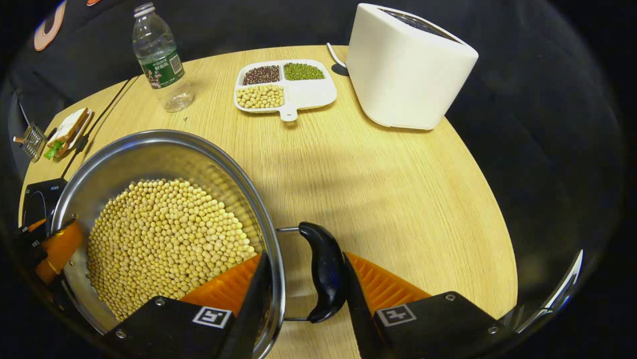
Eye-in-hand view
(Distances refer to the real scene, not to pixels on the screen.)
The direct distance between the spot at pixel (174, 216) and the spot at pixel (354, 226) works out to 18.3 centimetres.
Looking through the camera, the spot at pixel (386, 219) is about 22.1 centimetres away.
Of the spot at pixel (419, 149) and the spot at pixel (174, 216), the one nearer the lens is the spot at pixel (174, 216).
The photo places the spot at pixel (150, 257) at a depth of 15.3 centimetres.
